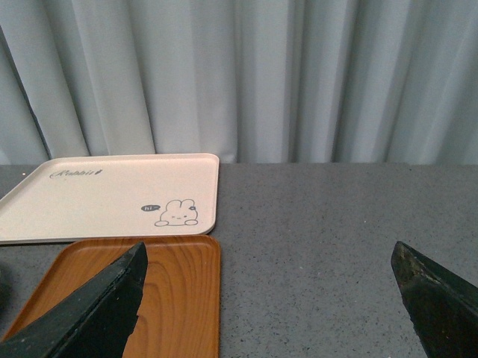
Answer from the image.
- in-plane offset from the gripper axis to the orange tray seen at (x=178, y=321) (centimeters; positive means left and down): (+7.6, +22.6)
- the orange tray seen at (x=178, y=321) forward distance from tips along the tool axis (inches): 5.1
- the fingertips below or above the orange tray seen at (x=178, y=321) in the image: above
